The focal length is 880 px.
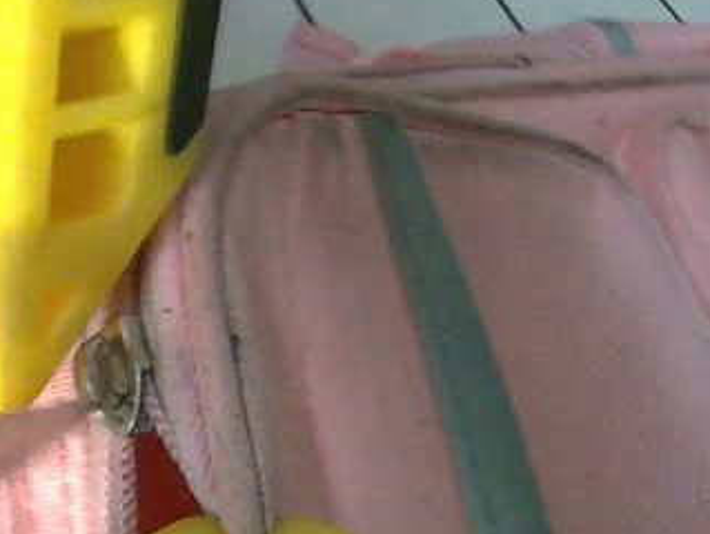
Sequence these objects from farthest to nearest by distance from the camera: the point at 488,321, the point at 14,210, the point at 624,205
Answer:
1. the point at 624,205
2. the point at 488,321
3. the point at 14,210

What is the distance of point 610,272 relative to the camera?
0.195m

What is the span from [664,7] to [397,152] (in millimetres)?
313

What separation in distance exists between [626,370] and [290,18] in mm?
207

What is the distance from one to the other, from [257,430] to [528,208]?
0.374 feet

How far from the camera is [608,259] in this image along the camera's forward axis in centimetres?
19.7

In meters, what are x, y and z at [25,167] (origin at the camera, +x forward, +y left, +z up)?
(0.077, 0.030, 0.009)

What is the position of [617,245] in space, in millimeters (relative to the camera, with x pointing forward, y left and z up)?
(200, -56, 5)

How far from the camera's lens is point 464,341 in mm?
164

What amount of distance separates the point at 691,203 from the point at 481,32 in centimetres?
16.4

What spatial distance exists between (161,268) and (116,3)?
3.2 cm

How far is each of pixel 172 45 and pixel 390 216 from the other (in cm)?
8.8

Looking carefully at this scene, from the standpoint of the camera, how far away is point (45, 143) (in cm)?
7.8

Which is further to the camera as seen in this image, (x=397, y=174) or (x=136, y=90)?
(x=397, y=174)

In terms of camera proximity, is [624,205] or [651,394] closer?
[651,394]

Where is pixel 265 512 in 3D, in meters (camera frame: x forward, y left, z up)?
(0.088, 0.009, -0.025)

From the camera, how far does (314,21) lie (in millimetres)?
340

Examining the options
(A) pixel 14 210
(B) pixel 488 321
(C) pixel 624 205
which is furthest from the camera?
(C) pixel 624 205

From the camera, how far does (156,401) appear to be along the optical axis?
95 mm

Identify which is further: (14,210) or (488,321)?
(488,321)

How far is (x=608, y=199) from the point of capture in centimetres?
20.6

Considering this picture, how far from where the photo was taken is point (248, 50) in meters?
0.315

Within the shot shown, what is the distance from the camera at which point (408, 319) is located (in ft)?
0.524
